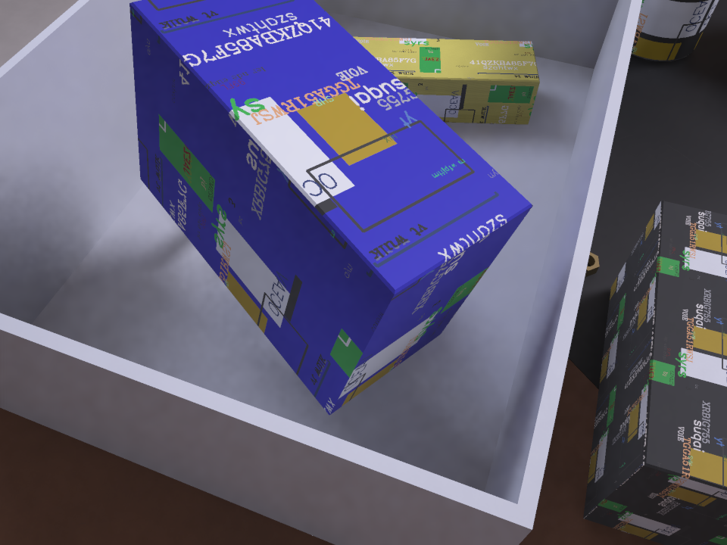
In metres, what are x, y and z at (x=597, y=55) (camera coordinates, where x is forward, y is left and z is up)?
(0.450, -0.172, 0.159)

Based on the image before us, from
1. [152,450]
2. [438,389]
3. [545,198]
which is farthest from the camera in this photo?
[545,198]

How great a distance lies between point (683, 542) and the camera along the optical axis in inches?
10.19

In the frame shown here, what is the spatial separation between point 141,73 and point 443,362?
194 millimetres

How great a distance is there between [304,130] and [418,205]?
45mm

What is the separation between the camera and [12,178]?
0.954ft

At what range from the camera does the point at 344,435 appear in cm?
29.5

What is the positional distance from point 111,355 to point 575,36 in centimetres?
39.7

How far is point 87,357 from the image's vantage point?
0.19m

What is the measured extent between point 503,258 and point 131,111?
23.3 cm

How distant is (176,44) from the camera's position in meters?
0.21

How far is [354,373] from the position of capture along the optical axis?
0.711ft

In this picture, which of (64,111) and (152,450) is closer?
(152,450)

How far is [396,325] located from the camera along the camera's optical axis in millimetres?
205

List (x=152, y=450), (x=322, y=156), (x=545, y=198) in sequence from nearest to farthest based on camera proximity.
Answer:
(x=322, y=156)
(x=152, y=450)
(x=545, y=198)

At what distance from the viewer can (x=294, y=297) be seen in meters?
0.22

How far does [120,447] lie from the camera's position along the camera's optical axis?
274mm

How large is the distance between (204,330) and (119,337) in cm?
4.5

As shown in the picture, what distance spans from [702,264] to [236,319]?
227 millimetres

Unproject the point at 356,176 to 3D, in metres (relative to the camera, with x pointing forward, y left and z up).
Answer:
(0.195, 0.002, 0.030)

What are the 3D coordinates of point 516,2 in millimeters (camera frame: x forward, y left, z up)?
(442, -110, 194)

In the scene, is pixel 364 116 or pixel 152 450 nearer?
pixel 364 116
